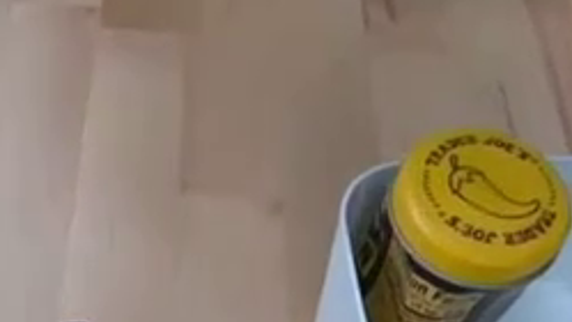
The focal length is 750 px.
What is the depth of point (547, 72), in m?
0.391
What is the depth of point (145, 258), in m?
0.320
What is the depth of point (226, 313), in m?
0.309
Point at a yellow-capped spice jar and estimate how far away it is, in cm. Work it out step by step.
Position in the image: (465, 238)
Edges: (384, 200), (487, 298)
Size in pixels = sqrt((487 - 384)**2 + (298 - 200)**2) = 142 px
Real size ~ 4.0 cm
Distance from the camera = focal length * real size / size in pixels = 750 * 4.0 / 142 = 21.1 cm
